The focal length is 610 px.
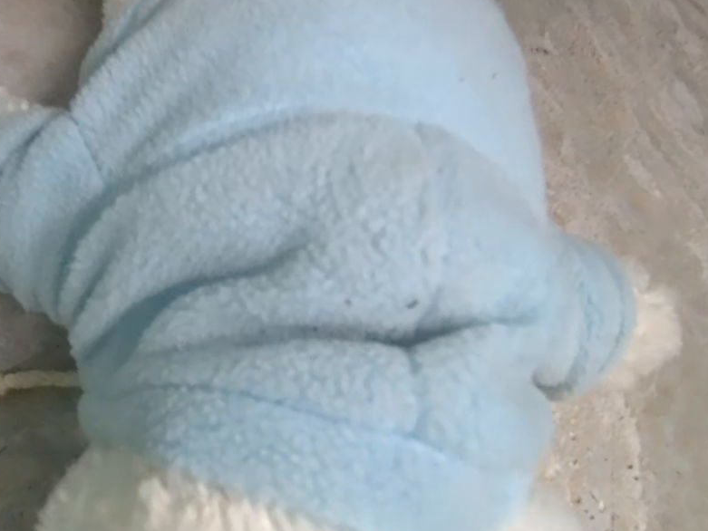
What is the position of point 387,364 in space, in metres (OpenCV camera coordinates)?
(0.004, 0.013, 0.089)

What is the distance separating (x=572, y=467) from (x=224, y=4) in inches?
6.80

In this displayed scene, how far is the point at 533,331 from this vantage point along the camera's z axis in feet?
0.368

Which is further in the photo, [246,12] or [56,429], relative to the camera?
[56,429]

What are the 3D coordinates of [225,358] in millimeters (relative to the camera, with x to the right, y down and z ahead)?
(-20, 13, 88)

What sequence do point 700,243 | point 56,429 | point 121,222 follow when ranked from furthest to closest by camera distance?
point 700,243
point 56,429
point 121,222

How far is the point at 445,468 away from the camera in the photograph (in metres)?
0.089

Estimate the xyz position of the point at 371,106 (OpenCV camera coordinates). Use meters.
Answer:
(0.002, -0.028, 0.120)

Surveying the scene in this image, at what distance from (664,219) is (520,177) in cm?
16.9

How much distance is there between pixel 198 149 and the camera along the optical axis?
112mm

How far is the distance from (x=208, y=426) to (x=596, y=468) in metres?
0.172

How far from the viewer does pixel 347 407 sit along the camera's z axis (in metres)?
0.085

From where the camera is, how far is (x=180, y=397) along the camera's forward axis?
85mm

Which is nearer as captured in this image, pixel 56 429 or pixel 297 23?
pixel 297 23

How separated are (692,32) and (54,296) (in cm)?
33.8

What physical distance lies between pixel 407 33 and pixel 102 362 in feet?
0.286

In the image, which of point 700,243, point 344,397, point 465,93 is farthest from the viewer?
point 700,243

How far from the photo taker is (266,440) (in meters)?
0.082

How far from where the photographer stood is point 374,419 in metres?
0.086

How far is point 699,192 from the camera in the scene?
0.296 meters

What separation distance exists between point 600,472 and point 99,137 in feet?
0.612

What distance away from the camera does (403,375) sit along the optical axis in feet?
0.294
